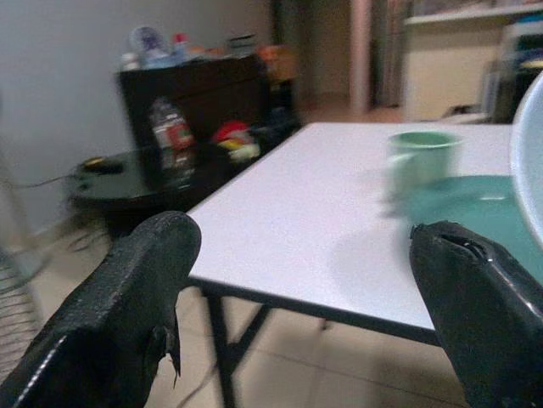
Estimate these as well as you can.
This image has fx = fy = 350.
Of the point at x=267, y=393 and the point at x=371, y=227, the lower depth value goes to the point at x=371, y=227.
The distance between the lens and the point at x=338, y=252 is 0.393 m.
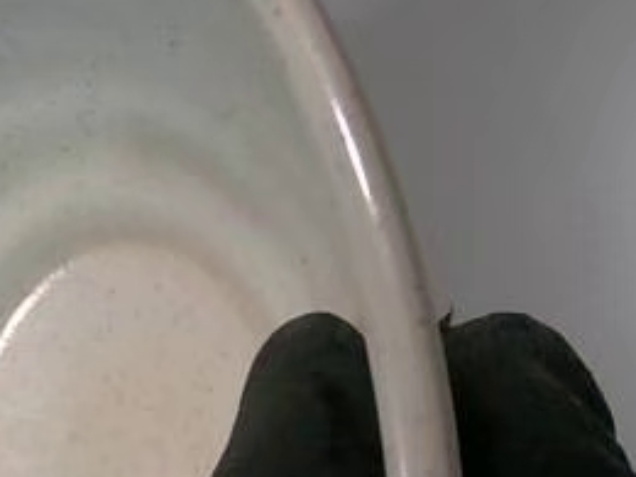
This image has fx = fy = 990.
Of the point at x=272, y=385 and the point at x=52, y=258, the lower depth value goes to the point at x=272, y=385.
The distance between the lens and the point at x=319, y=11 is 0.069 m.
